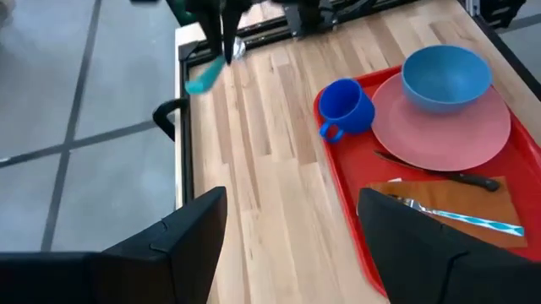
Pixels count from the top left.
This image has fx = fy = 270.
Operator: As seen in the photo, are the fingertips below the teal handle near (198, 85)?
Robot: Yes
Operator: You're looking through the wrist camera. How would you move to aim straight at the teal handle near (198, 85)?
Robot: Left by 83 millimetres / up by 28 millimetres
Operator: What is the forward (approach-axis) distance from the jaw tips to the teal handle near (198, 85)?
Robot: Approximately 174 millimetres
